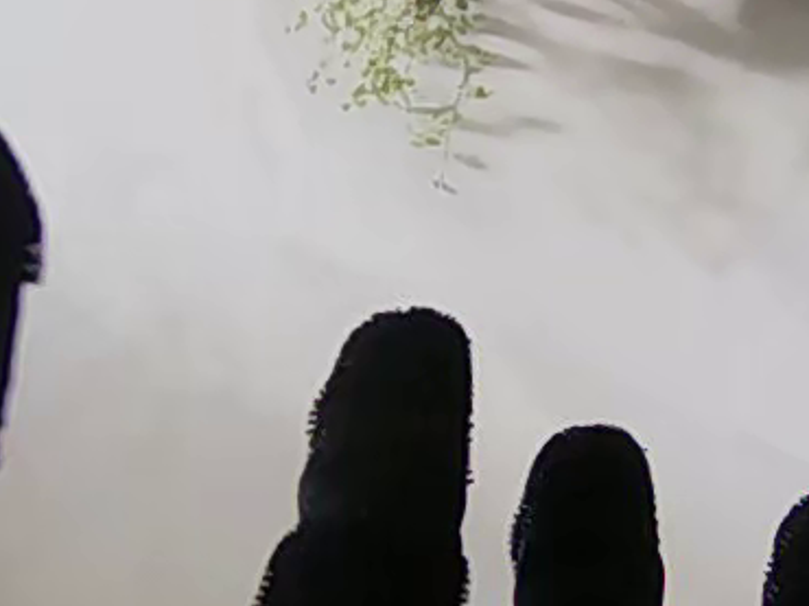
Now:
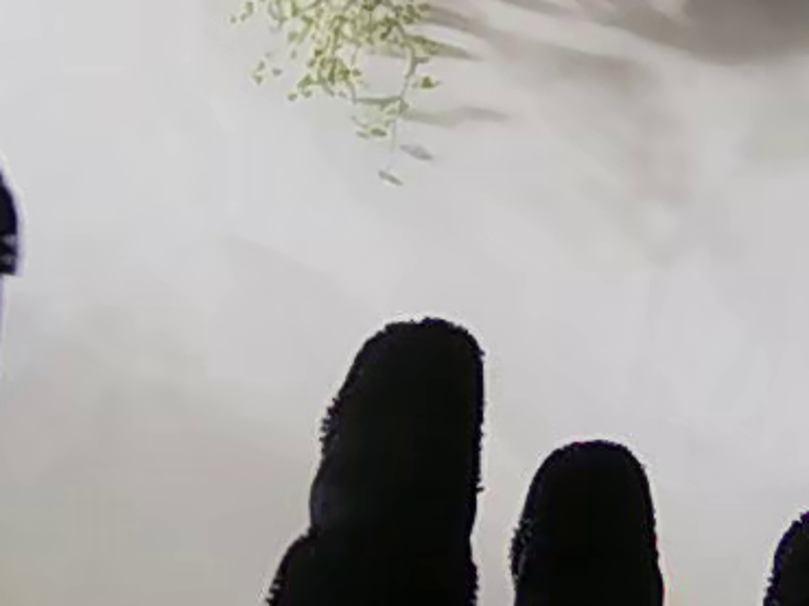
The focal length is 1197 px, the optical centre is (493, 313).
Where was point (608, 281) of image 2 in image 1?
[662, 290]
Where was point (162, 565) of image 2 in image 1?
[220, 569]
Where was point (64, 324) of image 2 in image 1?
[120, 333]
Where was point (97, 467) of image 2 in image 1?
[154, 471]
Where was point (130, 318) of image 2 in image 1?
[186, 324]
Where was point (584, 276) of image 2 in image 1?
[638, 285]
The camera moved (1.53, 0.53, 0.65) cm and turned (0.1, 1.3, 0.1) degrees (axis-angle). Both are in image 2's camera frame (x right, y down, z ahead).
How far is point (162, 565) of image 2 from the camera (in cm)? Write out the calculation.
In image 1: (220, 569)
Lens distortion: small
Corrected for the turn = (220, 569) rotated by (-0.1, -1.3, -0.1) degrees = (192, 573)
Shift in x = 192 − 162 = 30 px
Pixels from centre = 192 − 493 = -301 px
Depth = (focal length × move right − pixels from centre × move ahead) ÷ shift = (1197 × 1.53 − (-301) × 0.65) ÷ 30 = (1831.41 − (-195.65)) ÷ 30 = 2027.06 ÷ 30 = 67.6 cm
